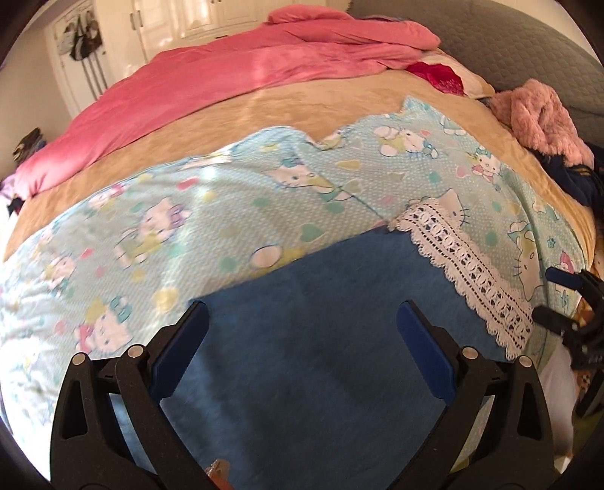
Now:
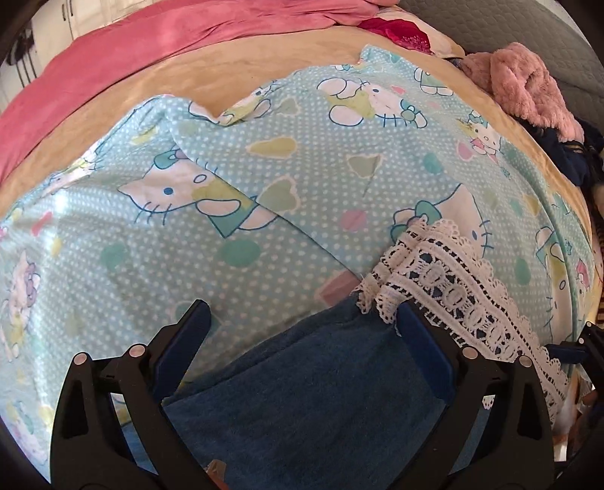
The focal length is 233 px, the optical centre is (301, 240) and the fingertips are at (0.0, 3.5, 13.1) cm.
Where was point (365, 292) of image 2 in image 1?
[391, 225]
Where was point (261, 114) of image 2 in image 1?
[342, 146]
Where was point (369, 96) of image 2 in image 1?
[403, 138]
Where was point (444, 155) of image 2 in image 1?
[445, 174]
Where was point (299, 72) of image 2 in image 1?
[362, 120]
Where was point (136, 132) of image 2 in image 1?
[263, 143]
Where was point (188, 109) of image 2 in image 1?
[304, 137]
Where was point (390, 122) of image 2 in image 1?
[413, 155]
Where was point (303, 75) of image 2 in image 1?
[364, 122]
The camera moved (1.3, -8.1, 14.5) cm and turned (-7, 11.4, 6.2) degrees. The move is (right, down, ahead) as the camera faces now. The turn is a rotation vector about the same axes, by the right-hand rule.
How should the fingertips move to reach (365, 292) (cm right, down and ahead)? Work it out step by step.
Match in image 1: (391, 225)
Lens distortion: small
Without the rotation = (391, 225) rotated by (7, -11.4, -6.2) degrees = (338, 191)
Shift in y = 191 - 292 = -101 px
Pixels from centre = 191 - 240 = -49 px
Depth = (focal length · move down - pixels from centre · move ahead) / shift = (233 · (-8.1) - (-49) · 14.5) / (-101) = (-1887.3 - (-710.5)) / (-101) = -1176.8 / (-101) = 11.7 cm
Right of the camera ≈ 3.4 cm
Down from the camera ≈ 2.7 cm
From the fingertips = (right, down, depth) - fingertips = (3.4, 2.7, 11.7) - (0.0, 3.5, 13.1) = (3.4, -0.8, -1.4) cm
Would the fingertips close on that exact spot? maybe
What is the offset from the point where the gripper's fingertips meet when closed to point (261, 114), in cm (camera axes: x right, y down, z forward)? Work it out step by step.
Match in image 1: (342, 146)
Lens distortion: too large to triangulate
Depth by eye ≈ 18.1 cm
Right of the camera ≈ -3.5 cm
Down from the camera ≈ -11.1 cm
From the fingertips = (right, down, depth) - fingertips = (-3.5, -11.1, 18.1) - (0.0, 3.5, 13.1) = (-3.5, -14.6, 5.0) cm
Would the fingertips close on that exact spot? no
